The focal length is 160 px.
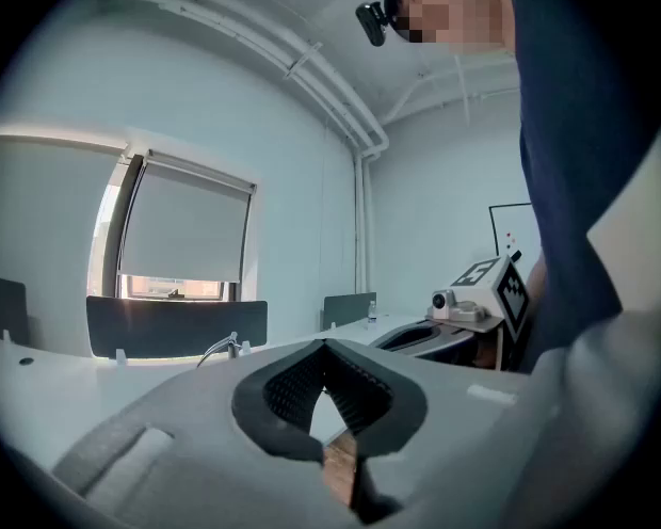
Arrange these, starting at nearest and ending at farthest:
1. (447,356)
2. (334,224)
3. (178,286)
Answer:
(447,356) < (178,286) < (334,224)

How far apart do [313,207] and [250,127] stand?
0.763m

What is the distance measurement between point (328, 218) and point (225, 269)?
2.991 ft

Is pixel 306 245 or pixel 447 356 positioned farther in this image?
pixel 306 245

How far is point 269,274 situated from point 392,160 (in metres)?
1.946

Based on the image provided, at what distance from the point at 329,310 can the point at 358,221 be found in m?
1.028

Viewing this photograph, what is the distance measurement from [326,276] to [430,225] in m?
1.152

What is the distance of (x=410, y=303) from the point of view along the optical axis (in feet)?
4.899

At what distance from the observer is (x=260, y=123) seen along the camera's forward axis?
2.912 feet

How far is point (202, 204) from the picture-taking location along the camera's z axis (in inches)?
30.99

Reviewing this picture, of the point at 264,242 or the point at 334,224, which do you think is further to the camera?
the point at 334,224

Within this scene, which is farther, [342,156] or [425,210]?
[342,156]

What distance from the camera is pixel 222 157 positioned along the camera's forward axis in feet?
2.363

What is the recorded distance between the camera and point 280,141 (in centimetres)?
102.4

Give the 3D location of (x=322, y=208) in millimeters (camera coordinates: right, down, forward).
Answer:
(-68, -478, 1325)

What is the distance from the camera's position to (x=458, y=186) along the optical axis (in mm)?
1263

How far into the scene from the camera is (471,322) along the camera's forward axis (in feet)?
0.366

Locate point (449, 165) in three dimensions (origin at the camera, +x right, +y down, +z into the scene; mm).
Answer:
(1259, -1037, 1313)

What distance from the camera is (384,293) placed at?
166.5 centimetres

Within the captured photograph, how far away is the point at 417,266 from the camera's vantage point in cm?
149.8

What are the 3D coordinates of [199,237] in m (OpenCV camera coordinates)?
(-0.769, -0.159, 0.786)

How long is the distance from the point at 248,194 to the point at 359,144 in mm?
1579

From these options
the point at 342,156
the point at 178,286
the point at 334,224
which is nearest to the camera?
the point at 178,286
